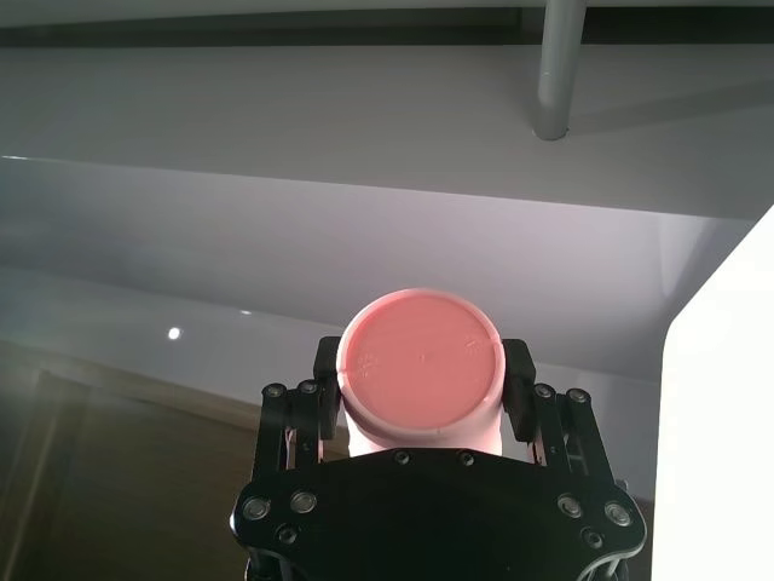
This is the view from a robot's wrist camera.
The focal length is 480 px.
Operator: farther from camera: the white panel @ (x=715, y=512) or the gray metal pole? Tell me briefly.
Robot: The gray metal pole lies farther out.
